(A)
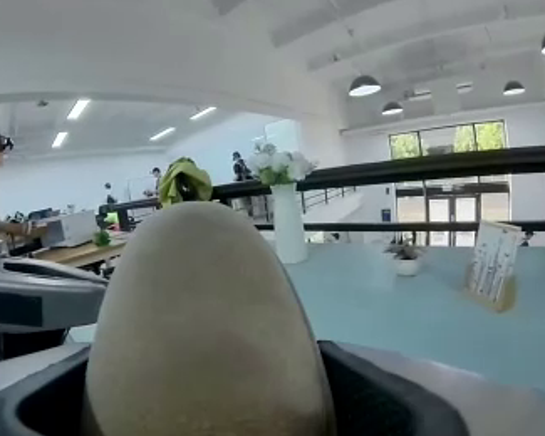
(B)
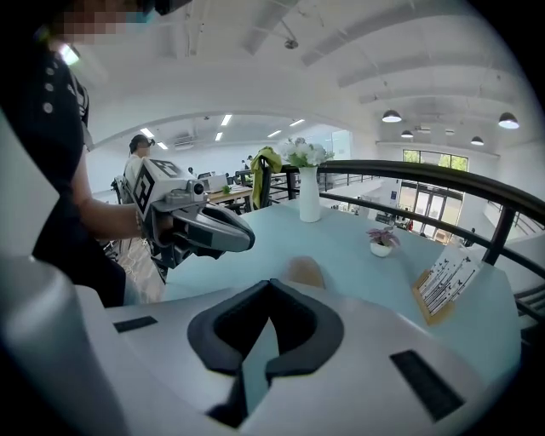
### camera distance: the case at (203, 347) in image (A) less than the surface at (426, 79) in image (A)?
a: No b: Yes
b: Yes

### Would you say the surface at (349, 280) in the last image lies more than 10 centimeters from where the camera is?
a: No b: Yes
b: Yes

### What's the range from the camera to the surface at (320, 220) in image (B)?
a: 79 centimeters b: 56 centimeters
b: 56 centimeters

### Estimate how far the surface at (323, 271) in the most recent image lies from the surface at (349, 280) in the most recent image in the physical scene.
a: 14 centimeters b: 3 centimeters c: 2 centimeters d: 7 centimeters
d: 7 centimeters

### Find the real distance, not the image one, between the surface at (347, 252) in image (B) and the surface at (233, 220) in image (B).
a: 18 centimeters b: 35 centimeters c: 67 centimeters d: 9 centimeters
b: 35 centimeters

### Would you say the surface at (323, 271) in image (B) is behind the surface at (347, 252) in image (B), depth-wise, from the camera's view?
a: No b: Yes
a: No

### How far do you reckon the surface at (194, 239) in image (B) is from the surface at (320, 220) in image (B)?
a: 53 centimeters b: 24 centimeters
a: 53 centimeters

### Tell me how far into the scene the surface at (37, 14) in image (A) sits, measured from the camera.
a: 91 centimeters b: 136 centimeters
b: 136 centimeters

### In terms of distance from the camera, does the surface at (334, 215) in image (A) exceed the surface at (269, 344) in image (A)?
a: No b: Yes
b: Yes

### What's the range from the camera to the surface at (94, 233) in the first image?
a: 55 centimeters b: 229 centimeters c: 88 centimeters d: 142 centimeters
d: 142 centimeters

